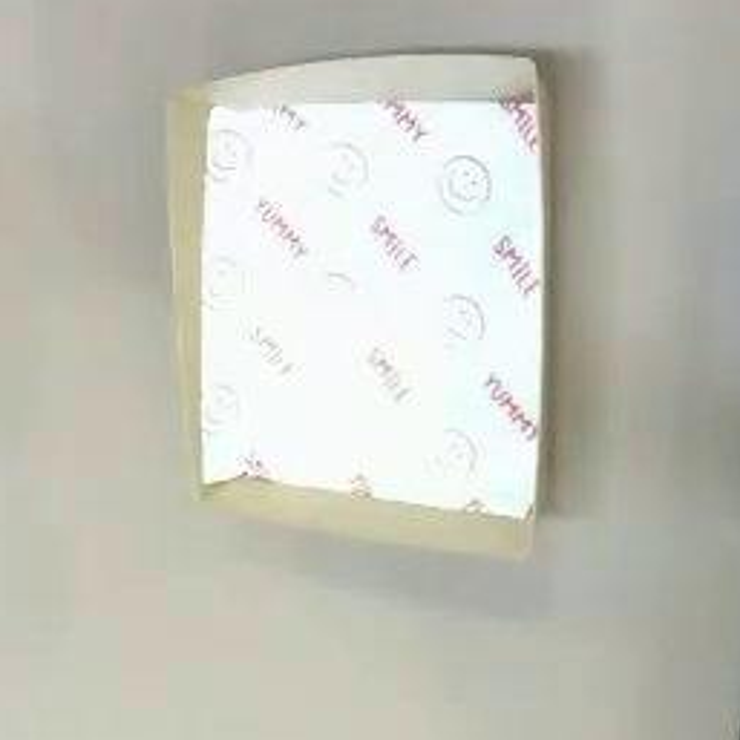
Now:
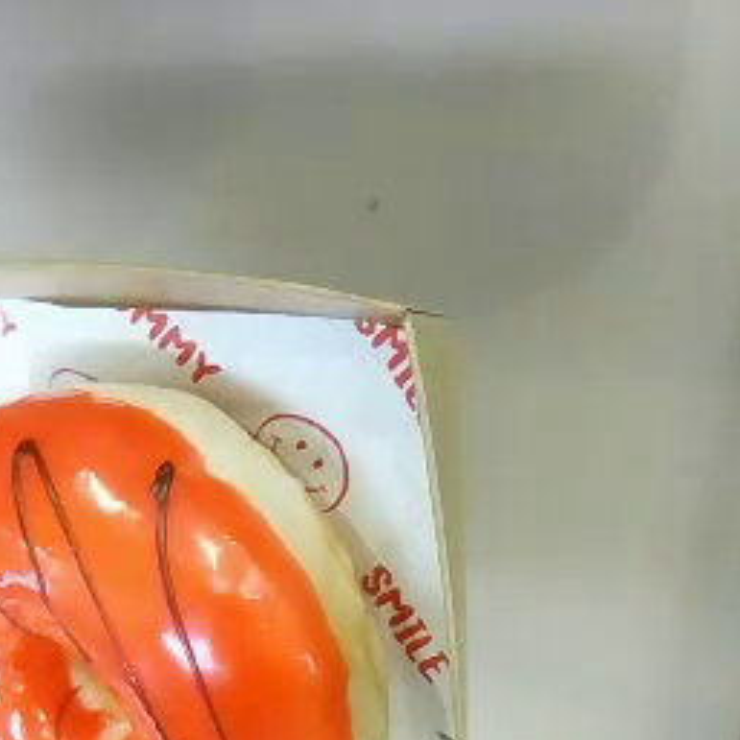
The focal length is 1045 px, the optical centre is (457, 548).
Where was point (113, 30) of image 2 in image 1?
[161, 95]
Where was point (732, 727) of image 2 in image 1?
out of view
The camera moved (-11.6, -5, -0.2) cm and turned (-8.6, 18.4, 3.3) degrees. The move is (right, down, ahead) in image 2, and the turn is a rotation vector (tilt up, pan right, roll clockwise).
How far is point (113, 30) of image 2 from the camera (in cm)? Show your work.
Match in image 1: (161, 95)
Lens distortion: too large to triangulate
Estimated depth ≈ 26.4 cm
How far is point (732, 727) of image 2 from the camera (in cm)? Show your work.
Match in image 1: out of view, so can't triangulate
Estimated depth ≈ 34.4 cm
